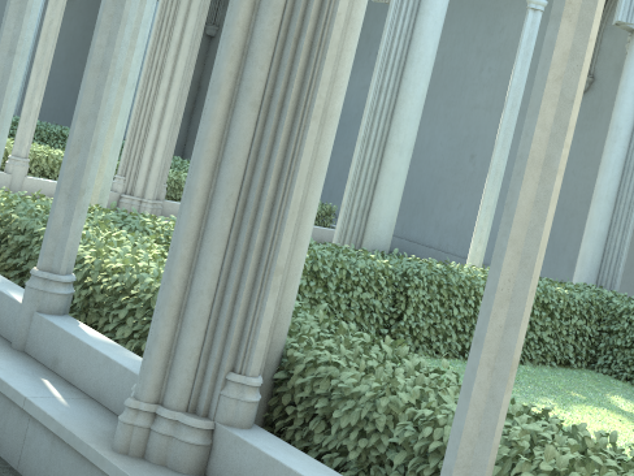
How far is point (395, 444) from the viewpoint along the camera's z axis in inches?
201

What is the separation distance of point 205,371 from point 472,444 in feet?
5.07

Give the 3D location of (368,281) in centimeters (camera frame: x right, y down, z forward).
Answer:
(47, 39, 1051)

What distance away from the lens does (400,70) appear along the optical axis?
11.4m

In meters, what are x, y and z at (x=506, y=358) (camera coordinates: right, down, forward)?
(0.64, 0.41, 3.88)

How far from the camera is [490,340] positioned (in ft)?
12.7

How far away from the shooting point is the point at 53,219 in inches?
257

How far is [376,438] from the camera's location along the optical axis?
4.86 m

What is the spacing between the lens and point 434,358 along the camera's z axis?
11.1 m

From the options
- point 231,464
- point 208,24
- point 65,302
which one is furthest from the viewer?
point 208,24

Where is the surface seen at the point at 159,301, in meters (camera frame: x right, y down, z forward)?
(-0.67, 0.27, 5.10)

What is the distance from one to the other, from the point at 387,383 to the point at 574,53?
81.5 inches

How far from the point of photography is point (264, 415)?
5.39m

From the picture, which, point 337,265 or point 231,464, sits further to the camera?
point 337,265

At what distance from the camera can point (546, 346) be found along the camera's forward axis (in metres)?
12.2

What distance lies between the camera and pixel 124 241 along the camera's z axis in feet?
25.6

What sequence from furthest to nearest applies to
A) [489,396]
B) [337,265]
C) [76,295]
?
[337,265], [76,295], [489,396]

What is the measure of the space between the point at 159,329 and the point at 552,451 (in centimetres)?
182

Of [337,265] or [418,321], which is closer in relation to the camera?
[337,265]

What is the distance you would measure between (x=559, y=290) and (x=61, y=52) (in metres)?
18.4

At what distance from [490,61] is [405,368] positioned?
56.1 feet

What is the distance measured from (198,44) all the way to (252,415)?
10929 millimetres

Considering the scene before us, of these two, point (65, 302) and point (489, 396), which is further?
point (65, 302)
